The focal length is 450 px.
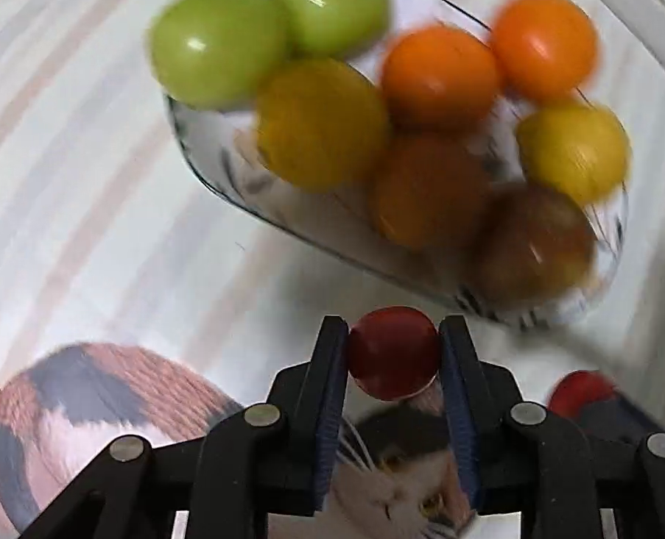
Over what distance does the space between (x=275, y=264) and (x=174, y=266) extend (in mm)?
50

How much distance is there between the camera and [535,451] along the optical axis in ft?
0.22

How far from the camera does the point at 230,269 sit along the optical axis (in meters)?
0.22

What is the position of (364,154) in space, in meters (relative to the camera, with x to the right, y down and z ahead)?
(0.013, -0.047, 0.181)

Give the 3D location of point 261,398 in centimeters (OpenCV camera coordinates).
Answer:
(-3.6, 6.4, 21.7)

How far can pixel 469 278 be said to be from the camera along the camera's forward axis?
8.38 inches

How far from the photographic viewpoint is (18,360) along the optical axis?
188 millimetres

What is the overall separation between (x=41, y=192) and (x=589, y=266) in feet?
0.91

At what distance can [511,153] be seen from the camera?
0.805ft

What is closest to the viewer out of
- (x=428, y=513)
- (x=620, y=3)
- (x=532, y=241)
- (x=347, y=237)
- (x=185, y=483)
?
(x=185, y=483)

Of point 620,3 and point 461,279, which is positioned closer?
point 461,279

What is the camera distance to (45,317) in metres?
0.19

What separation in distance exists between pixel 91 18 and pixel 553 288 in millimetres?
283

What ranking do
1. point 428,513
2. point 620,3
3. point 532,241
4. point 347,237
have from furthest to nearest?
point 620,3 → point 428,513 → point 347,237 → point 532,241

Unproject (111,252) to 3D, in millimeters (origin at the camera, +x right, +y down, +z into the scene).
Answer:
(-108, -5, 203)

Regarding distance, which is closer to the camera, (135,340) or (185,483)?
(185,483)

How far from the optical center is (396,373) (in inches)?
4.67

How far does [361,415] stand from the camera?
0.23 m

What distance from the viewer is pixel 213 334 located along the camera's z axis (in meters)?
0.21

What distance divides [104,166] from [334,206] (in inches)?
4.67

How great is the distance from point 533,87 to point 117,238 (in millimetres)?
222

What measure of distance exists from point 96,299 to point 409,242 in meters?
0.15

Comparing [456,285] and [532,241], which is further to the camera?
[456,285]
